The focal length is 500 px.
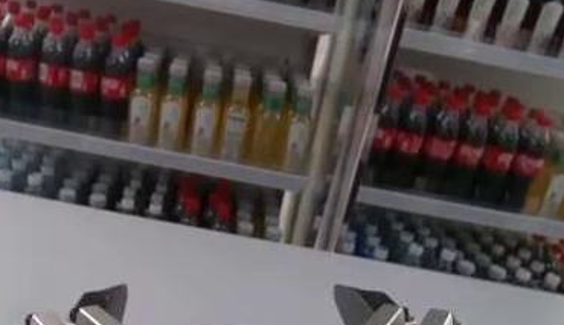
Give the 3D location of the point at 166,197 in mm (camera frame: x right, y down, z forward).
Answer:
(-300, 91, 1271)

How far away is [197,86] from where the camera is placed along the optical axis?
115.6cm

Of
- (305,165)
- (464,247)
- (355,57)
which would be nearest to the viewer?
(355,57)

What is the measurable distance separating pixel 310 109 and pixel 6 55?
695mm

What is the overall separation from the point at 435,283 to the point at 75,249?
1.449ft

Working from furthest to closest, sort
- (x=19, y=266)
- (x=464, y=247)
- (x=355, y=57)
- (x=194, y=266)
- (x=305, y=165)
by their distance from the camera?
(x=464, y=247), (x=305, y=165), (x=355, y=57), (x=194, y=266), (x=19, y=266)

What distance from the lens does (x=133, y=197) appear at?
3.999 ft

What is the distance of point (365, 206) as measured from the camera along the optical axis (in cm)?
150.2

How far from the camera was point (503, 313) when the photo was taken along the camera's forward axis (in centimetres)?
63.4

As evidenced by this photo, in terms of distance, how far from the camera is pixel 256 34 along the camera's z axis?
1.425m

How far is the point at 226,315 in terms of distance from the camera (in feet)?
1.570

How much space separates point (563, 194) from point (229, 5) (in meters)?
0.906

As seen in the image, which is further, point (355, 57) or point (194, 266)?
point (355, 57)

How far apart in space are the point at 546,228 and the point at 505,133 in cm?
25.1

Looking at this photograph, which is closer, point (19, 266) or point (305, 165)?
point (19, 266)

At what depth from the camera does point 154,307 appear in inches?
17.97

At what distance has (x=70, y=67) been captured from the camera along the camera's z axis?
106.9cm

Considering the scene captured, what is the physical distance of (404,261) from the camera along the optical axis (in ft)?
4.203

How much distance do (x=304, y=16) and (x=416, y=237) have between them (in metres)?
0.659

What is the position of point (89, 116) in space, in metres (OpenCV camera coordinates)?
(-0.445, -0.106, 1.106)

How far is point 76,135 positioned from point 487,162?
95.6 centimetres

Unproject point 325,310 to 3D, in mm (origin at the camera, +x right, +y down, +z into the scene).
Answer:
(44, 155, 535)

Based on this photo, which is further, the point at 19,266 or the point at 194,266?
the point at 194,266
